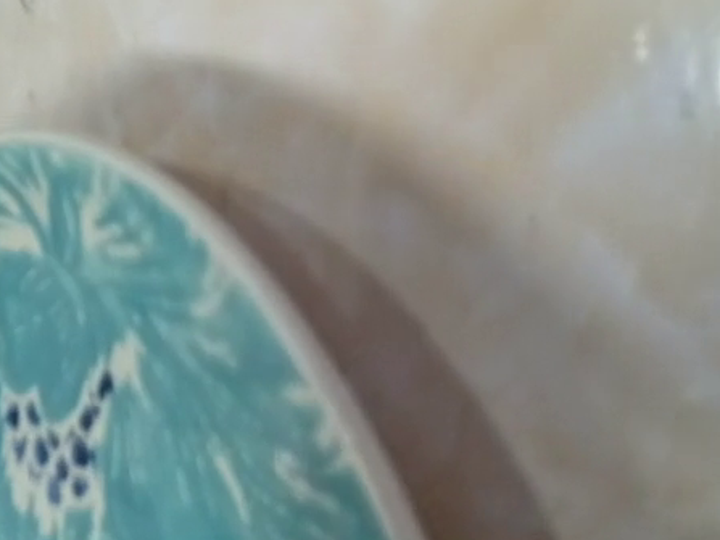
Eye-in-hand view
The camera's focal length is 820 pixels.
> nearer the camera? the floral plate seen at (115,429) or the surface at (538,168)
the surface at (538,168)
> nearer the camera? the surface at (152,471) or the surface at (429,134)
the surface at (429,134)
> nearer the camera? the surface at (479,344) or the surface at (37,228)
the surface at (479,344)
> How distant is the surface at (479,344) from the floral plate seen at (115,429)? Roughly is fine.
74 mm
